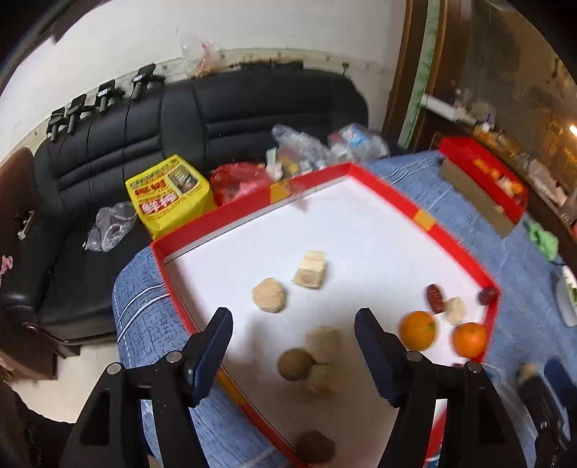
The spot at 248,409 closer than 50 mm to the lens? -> Nope.
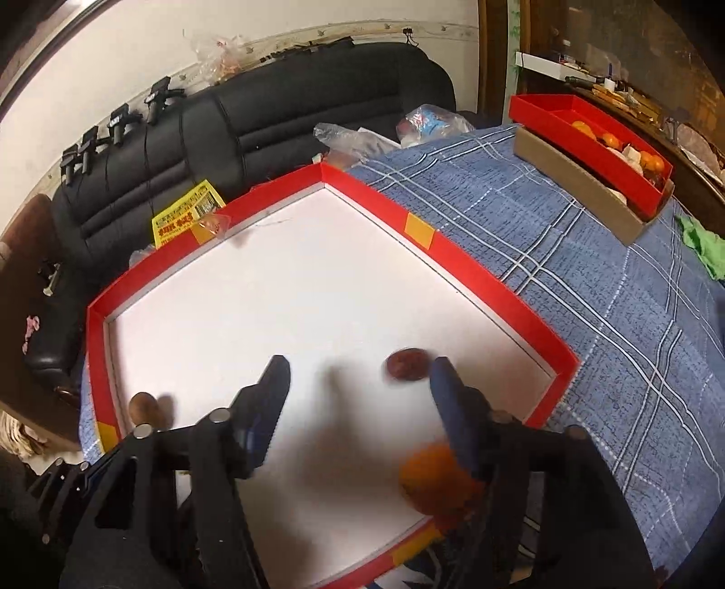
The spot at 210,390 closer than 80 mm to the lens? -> Nope.
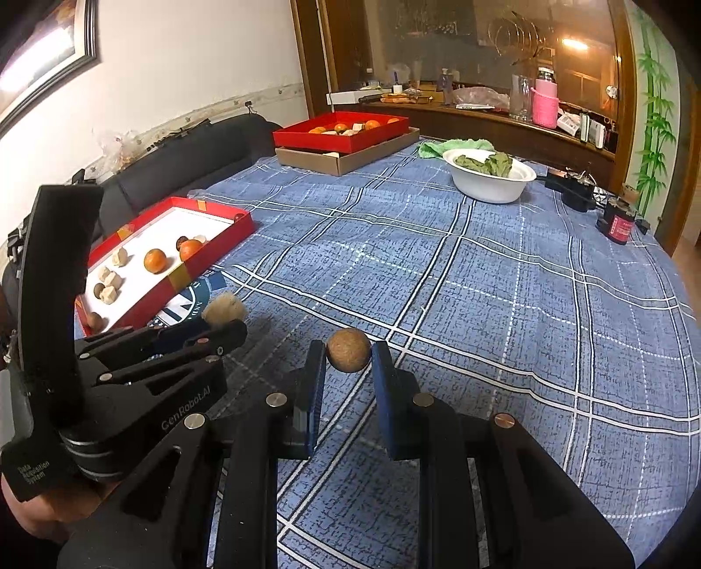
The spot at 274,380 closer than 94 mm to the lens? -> Nope.
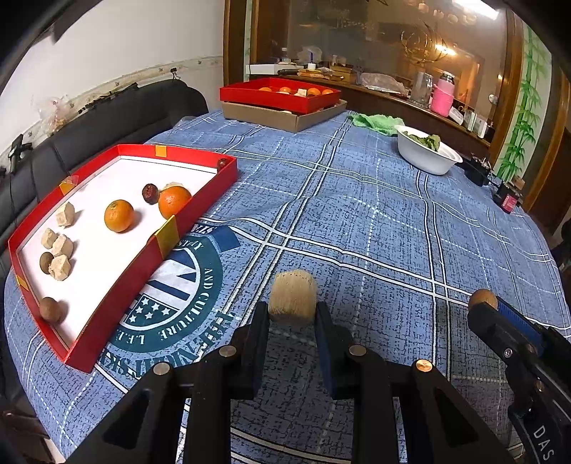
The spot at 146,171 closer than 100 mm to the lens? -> Nope.
